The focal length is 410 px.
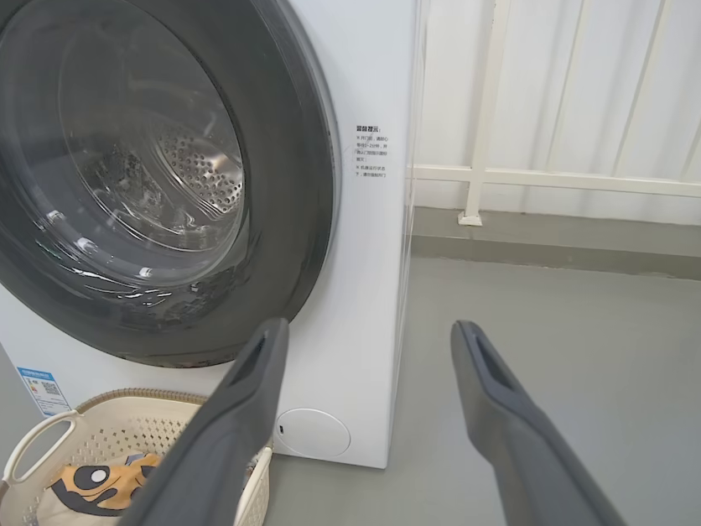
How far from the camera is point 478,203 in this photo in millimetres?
1257

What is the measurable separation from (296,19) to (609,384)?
0.820m

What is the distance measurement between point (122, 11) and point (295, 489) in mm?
603

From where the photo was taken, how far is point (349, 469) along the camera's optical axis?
0.611 m

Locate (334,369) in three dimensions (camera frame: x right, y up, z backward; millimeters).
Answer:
(-21, -130, -507)

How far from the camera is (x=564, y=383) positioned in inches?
30.81

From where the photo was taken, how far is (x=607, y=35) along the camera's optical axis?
3.338ft

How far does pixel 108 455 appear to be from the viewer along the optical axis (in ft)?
1.902

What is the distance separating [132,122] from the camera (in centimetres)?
45.3

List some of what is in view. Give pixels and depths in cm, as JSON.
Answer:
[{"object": "white railing", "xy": [618, 181], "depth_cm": 115.1}]

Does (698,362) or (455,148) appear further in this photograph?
(455,148)

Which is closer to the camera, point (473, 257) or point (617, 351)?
point (617, 351)

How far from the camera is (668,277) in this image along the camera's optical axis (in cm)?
114.5

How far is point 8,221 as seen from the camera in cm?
45.8

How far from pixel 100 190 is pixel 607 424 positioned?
33.51 inches

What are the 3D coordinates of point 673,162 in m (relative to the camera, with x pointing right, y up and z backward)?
(0.893, 0.279, -1.121)

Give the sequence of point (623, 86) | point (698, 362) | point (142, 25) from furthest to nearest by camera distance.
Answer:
point (623, 86) > point (698, 362) > point (142, 25)

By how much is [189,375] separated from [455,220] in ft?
3.170
